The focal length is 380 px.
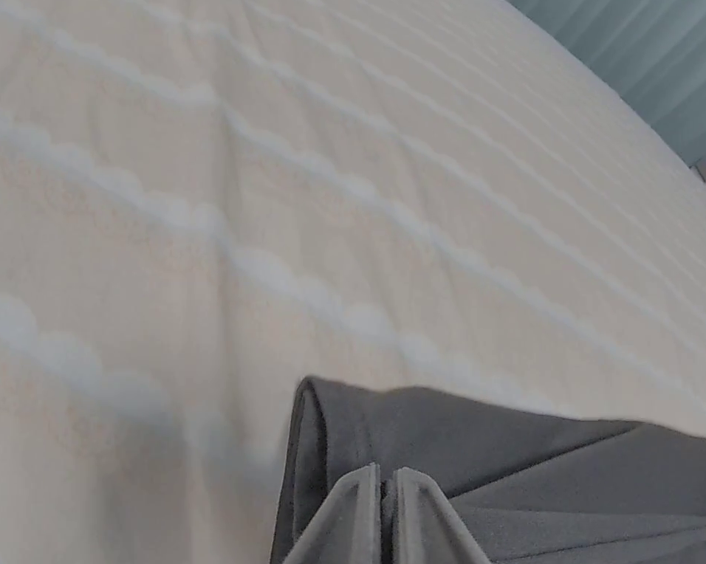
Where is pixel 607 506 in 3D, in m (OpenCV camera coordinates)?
(0.149, 0.135, 0.179)

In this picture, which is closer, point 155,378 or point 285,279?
point 155,378

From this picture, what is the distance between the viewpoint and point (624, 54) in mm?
1091

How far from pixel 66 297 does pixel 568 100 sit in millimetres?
722

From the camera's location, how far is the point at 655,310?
1.085ft

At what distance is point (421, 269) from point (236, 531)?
0.16 meters

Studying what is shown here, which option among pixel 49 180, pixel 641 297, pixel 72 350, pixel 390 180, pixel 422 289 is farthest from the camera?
pixel 641 297

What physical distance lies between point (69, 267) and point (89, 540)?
9.9 cm

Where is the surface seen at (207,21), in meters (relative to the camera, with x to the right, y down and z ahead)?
(-0.113, -0.196, 0.249)

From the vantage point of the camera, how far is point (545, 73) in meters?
0.59

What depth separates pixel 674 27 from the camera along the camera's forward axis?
936mm

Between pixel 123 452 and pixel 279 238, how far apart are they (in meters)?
0.11

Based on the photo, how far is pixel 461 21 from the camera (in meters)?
0.53

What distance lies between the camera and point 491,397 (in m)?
0.19

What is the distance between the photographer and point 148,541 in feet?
0.34

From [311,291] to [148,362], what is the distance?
0.08 m

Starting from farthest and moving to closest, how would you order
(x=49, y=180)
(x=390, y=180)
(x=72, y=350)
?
(x=390, y=180), (x=49, y=180), (x=72, y=350)

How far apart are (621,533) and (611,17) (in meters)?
1.57

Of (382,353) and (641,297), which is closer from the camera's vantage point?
(382,353)

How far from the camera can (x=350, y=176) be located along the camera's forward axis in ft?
0.73

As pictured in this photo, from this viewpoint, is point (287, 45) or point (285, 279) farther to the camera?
point (287, 45)

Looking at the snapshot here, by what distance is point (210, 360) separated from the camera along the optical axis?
141mm

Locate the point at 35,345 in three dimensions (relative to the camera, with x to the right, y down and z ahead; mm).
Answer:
(-114, 22, 115)
